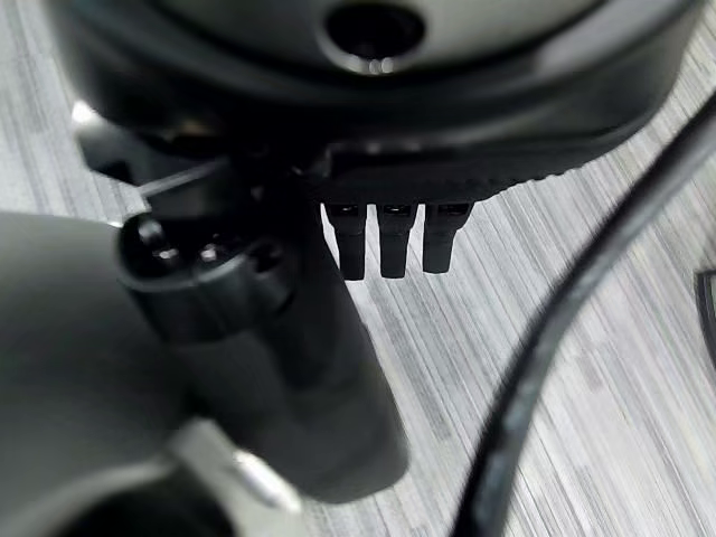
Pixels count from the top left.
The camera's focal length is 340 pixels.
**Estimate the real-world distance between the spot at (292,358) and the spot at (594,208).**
0.772 meters

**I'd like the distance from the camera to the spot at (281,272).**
0.065 meters

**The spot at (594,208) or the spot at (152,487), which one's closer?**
the spot at (152,487)

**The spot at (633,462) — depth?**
0.596 meters

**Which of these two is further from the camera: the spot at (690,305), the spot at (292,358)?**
the spot at (690,305)

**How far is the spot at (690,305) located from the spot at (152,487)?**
0.891 meters

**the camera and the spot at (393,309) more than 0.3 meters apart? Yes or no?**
yes

